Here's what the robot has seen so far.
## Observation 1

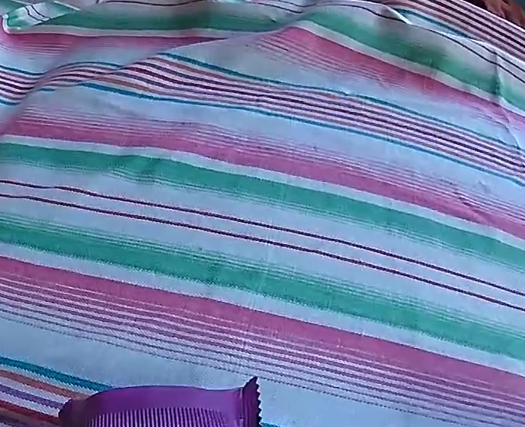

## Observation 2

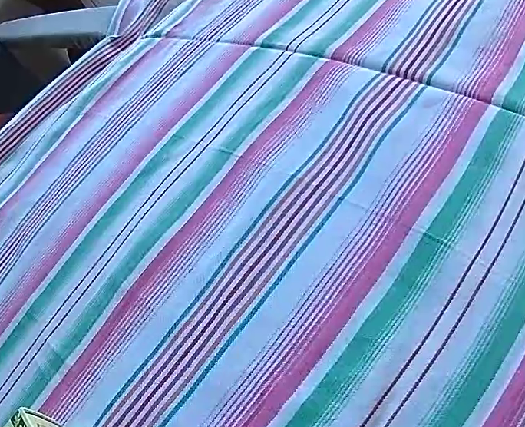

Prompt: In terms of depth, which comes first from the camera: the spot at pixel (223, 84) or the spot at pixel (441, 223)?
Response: The spot at pixel (441, 223)

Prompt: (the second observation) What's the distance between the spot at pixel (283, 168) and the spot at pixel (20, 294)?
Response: 18.6 centimeters

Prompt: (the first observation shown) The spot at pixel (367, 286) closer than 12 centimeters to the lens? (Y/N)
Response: N

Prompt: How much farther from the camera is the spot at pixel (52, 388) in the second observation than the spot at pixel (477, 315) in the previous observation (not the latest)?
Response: 5.2 centimeters

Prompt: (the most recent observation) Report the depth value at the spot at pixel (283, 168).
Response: 25.7 centimeters

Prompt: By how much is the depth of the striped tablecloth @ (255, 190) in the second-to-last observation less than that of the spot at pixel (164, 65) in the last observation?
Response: 18.4 centimeters

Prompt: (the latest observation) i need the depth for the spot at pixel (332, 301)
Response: 19.9 centimeters

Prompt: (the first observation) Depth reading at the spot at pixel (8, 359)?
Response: 13.6 centimeters

